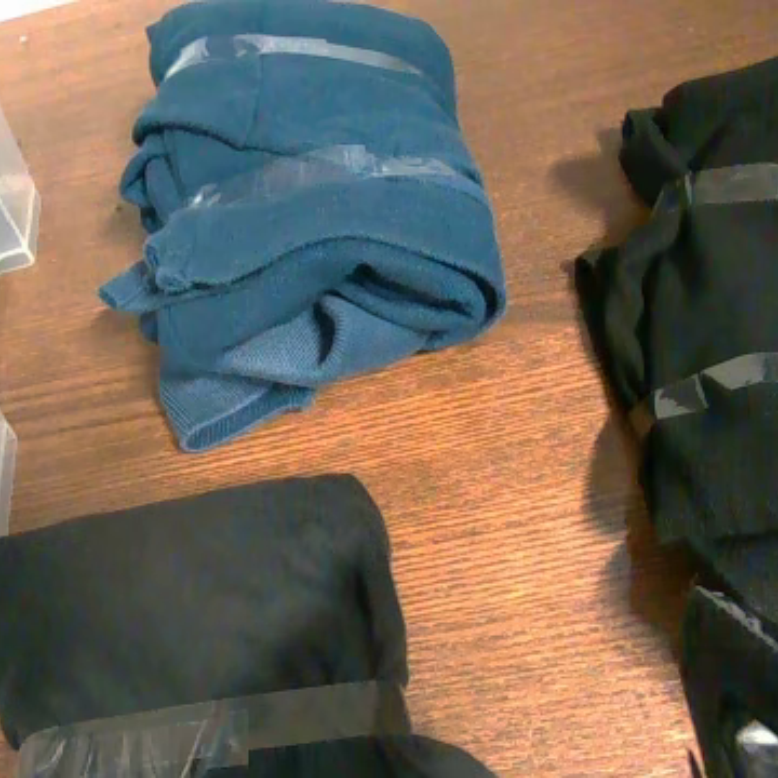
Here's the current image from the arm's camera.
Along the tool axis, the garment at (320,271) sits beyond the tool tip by 6 inches.
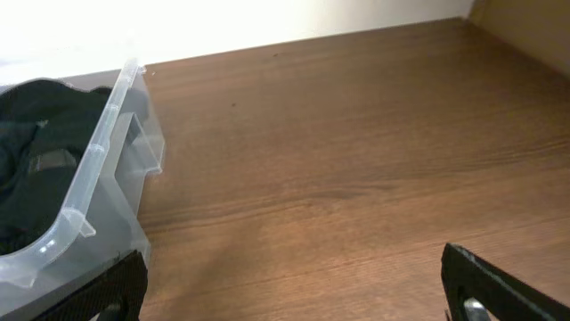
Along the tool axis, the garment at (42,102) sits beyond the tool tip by 8 inches.
